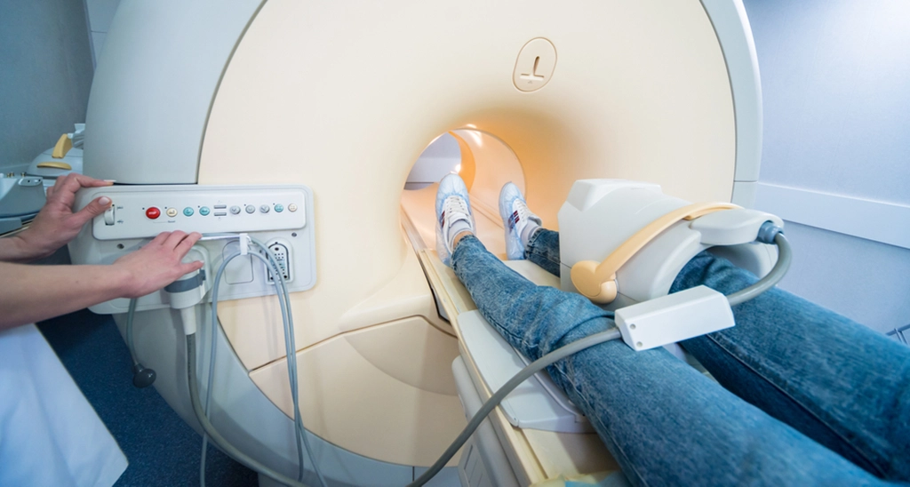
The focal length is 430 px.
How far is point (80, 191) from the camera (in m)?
0.672
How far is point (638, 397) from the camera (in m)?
0.511
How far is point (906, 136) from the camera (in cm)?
159.2
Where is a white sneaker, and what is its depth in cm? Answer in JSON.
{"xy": [451, 215], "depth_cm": 120.6}
